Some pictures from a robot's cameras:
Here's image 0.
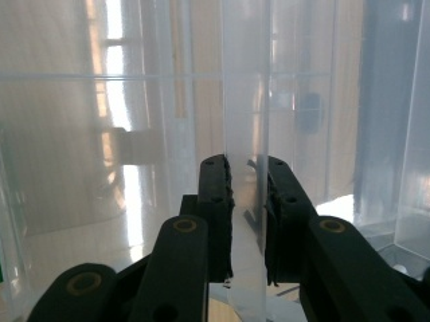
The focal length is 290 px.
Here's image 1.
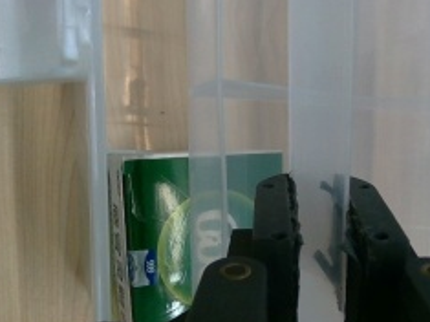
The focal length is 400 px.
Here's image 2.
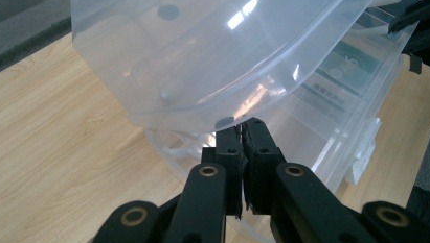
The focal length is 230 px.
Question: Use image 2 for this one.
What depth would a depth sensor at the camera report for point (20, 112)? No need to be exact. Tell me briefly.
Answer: About 33 centimeters from the camera.

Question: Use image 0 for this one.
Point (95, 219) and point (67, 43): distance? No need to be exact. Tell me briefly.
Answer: Roughly 15 centimeters in a straight line.

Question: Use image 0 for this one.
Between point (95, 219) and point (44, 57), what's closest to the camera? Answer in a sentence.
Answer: That would be point (44, 57).

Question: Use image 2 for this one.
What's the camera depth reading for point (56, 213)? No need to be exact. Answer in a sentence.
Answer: I'd say 27 centimeters.

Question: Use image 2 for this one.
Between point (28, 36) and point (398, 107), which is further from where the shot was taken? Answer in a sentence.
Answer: Point (28, 36) is further.

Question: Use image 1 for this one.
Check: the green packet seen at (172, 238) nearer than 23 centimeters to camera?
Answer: Yes

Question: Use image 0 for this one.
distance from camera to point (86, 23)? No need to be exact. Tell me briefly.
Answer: Around 23 centimeters.

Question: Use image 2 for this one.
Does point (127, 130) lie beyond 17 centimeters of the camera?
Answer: Yes

